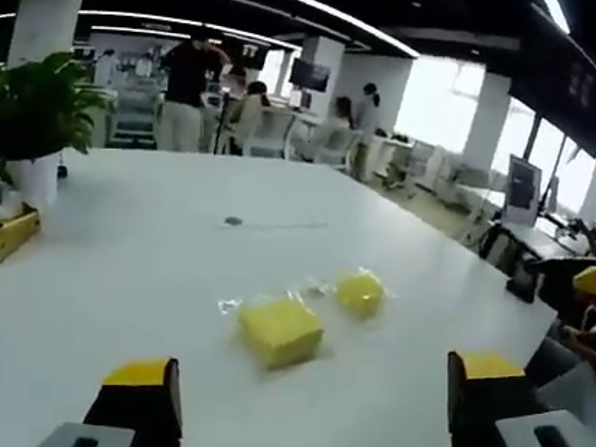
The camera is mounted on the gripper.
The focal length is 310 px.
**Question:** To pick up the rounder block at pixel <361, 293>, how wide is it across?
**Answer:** The rounder block at pixel <361, 293> is roughly 3.4 in across.

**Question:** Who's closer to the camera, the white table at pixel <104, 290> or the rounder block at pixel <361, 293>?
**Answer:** In this photo, of the white table at pixel <104, 290> and the rounder block at pixel <361, 293>, the one closer to the camera is the white table.

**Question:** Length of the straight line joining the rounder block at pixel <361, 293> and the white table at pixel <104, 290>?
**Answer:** Measured in 3D, the distance from the rounder block at pixel <361, 293> to the white table at pixel <104, 290> is 15.6 in.

